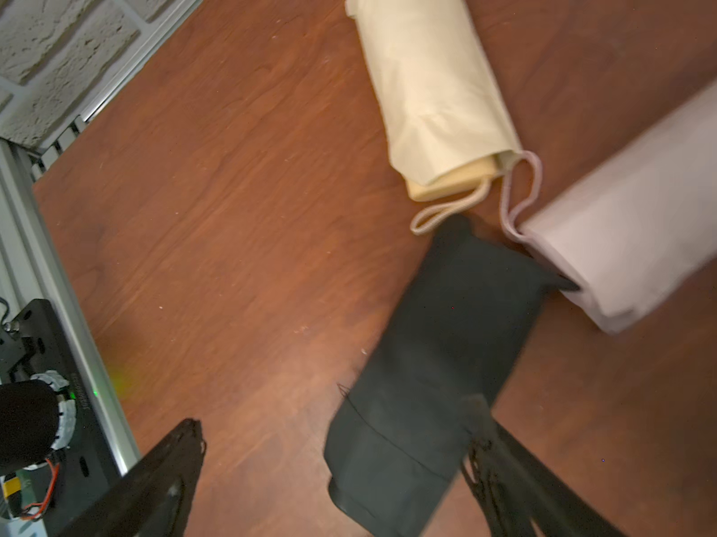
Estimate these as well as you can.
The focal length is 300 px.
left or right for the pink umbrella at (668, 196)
right
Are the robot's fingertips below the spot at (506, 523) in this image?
no
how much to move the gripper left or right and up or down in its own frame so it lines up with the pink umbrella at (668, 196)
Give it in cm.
right 15.4, up 5.2
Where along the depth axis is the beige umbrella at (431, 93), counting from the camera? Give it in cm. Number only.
17.8
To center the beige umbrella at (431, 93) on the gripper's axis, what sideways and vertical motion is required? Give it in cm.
right 5.0, up 9.4
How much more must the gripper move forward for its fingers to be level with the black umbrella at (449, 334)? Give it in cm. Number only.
7.1
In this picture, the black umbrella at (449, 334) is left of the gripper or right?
right
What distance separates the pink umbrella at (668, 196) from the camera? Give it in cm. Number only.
14.4
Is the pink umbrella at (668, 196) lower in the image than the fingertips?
no
